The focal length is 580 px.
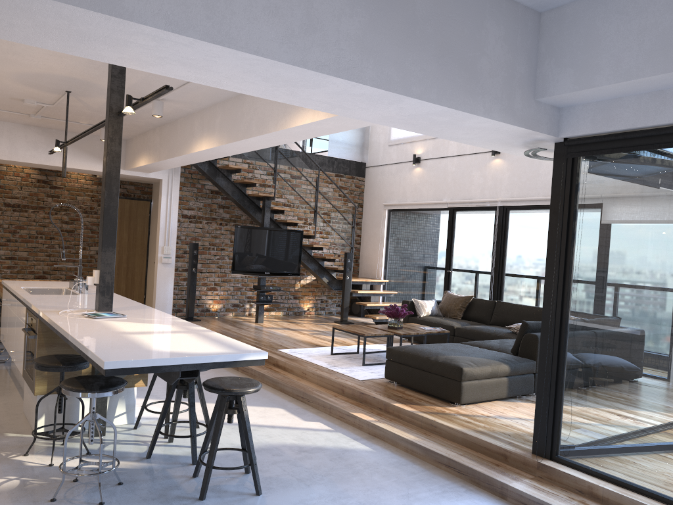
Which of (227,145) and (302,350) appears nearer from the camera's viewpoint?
(227,145)

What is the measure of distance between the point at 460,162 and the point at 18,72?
20.7 feet

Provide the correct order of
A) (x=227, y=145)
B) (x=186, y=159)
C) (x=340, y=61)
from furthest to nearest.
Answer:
(x=186, y=159) > (x=227, y=145) > (x=340, y=61)

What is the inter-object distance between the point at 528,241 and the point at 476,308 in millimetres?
1200

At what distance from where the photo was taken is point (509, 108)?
3.36 meters

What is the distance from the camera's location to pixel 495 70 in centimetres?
328

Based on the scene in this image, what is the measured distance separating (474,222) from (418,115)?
6068mm

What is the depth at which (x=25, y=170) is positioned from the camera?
31.2 feet

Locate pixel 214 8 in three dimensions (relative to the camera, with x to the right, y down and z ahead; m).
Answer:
(-0.48, -1.00, 2.31)

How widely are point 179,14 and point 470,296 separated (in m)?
6.74

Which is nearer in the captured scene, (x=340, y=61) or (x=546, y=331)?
(x=340, y=61)

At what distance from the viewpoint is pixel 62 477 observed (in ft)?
10.5

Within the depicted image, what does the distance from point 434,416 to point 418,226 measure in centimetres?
586

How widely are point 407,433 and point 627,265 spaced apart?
2.01m

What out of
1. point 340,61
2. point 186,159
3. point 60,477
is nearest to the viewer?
point 340,61

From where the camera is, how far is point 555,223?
378 cm

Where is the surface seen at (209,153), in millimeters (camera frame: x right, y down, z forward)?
(-1399, -1193, 6442)

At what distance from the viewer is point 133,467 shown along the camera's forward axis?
370 cm

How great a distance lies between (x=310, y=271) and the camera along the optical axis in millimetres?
10207

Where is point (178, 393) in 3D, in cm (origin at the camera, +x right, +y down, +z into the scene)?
(-110, 92, 407)

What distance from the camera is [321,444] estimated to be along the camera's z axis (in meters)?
4.37

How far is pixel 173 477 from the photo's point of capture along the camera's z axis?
11.8 ft

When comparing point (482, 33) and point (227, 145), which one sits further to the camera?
point (227, 145)
